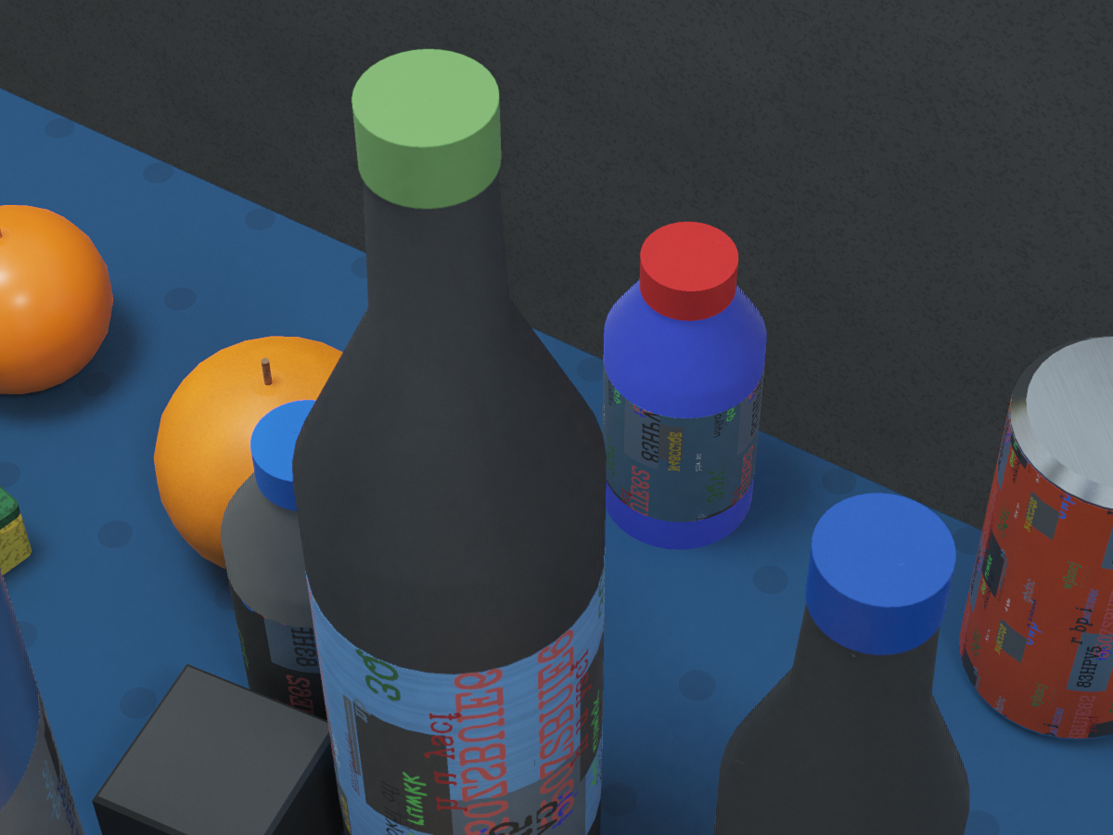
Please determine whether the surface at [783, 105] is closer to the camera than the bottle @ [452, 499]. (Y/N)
N
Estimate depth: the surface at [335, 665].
approx. 57.8cm
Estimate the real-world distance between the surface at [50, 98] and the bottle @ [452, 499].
approx. 95.3cm
